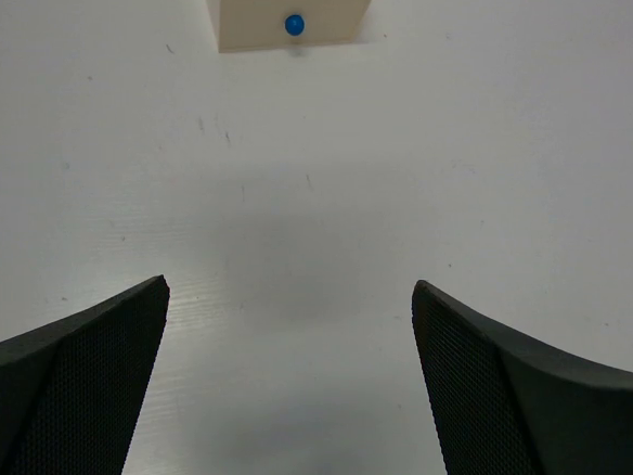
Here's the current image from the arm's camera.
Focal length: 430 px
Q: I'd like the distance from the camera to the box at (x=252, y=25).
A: About 40 cm from the camera.
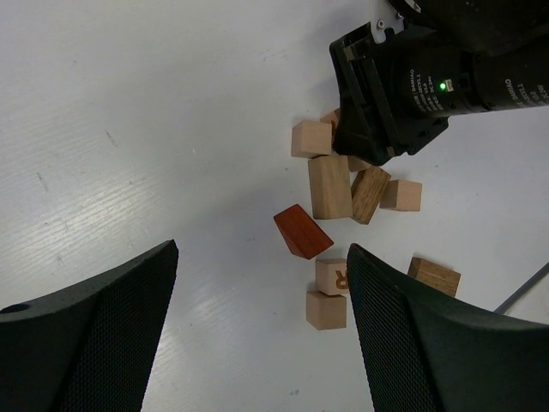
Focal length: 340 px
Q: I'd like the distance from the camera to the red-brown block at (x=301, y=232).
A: About 31 cm from the camera.
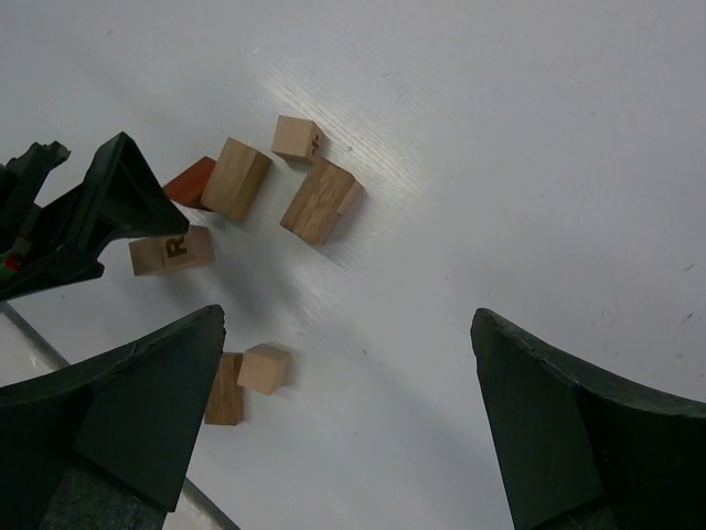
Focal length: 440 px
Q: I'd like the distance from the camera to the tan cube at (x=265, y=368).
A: About 34 cm from the camera.
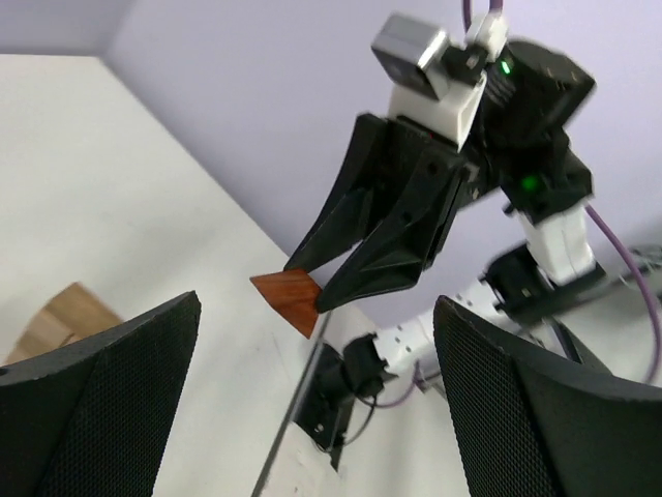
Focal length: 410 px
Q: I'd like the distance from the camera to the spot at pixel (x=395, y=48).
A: About 22 cm from the camera.
